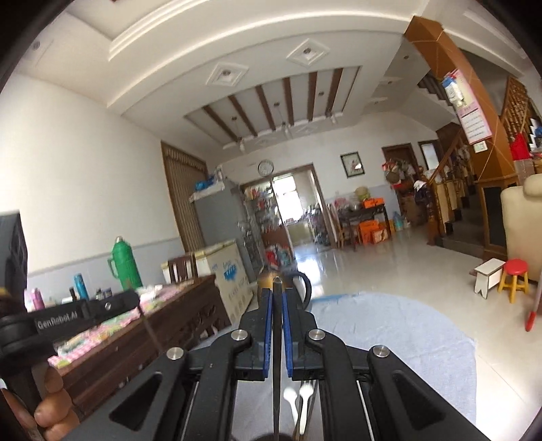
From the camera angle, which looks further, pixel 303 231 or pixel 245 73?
pixel 303 231

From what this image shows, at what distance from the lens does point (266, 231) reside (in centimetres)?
483.6

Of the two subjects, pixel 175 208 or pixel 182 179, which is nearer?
pixel 175 208

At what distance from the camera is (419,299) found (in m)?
1.464

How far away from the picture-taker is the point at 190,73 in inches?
60.12

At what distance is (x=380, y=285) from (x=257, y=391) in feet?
6.743

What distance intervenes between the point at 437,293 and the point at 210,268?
2112mm

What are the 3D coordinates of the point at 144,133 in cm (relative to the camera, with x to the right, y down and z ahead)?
(-173.2, -140.3, 211.0)

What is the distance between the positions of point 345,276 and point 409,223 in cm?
274.7

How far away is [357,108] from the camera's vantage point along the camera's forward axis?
3411 millimetres

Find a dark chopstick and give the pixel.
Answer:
(277, 288)

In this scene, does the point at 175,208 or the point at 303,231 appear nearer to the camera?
the point at 175,208

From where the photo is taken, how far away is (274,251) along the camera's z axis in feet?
14.910

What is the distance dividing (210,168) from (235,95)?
2.059 m

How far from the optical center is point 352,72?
7.220 feet

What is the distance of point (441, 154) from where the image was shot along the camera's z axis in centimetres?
409.2

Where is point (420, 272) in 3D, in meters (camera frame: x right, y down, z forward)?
(1.664, 0.383, 1.945)

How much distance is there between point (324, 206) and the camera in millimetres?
4704
